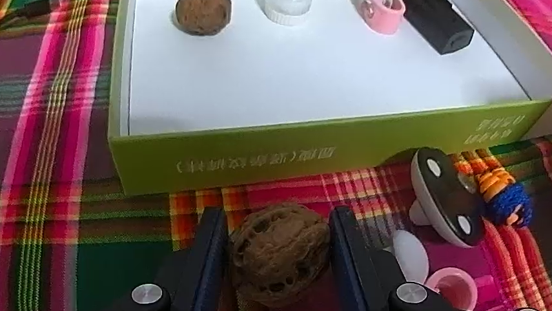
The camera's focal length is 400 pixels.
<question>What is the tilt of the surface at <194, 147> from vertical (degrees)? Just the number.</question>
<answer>2</answer>
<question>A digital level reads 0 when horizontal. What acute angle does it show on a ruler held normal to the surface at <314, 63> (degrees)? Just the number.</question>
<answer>89</answer>
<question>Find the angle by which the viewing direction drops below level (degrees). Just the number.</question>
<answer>54</answer>
